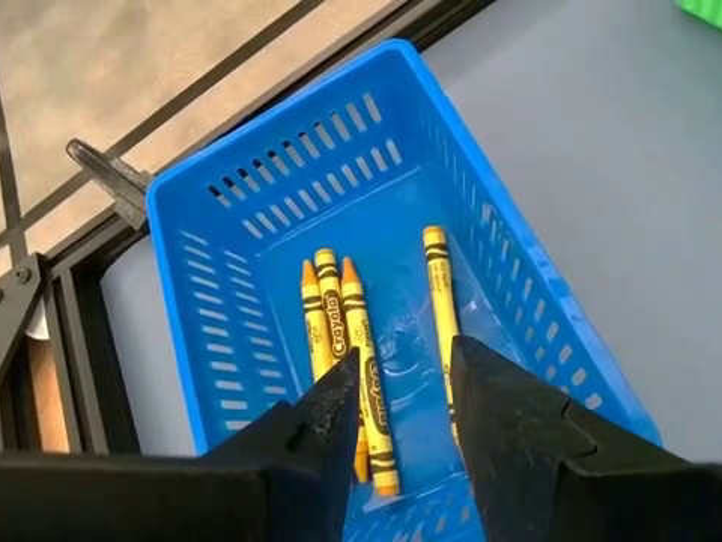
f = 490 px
In this photo, of the surface at (707, 270) and the blue tray located at (313, 196), the more distant one is the blue tray located at (313, 196).
In this photo, of the surface at (429, 496) and the surface at (360, 131), the more distant one is the surface at (360, 131).
In this photo, of the surface at (15, 50) and the surface at (587, 390), the more distant one is the surface at (15, 50).
In this photo, of the surface at (119, 372) and the surface at (626, 89), the more distant one is the surface at (119, 372).
distance from the surface at (119, 372) to the blue tray located at (313, 196) is roughly 12.8 centimeters
The surface at (626, 89) and the surface at (707, 270) sit about 8.1 centimeters from each other.
